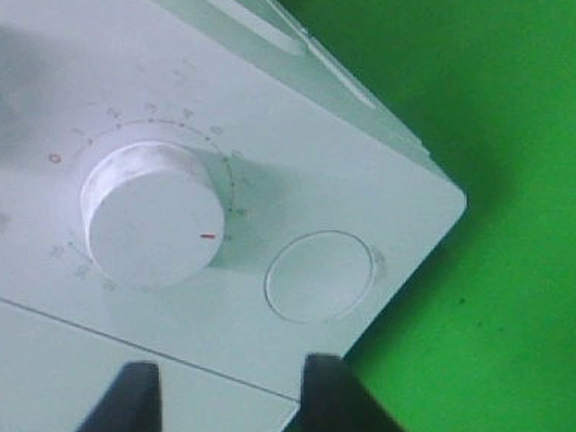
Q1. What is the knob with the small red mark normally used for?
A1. Turning to adjust a setting

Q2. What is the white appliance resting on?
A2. The white appliance is resting on a green surface.

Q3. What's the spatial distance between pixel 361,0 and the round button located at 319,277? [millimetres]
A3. Approx. 207 mm.

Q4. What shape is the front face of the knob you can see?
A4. Round, like a circle

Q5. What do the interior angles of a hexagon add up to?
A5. The interior angles of a hexagon add up to 720 degrees.

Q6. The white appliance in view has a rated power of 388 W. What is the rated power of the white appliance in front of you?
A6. The white appliance has a rated power of 388 W.

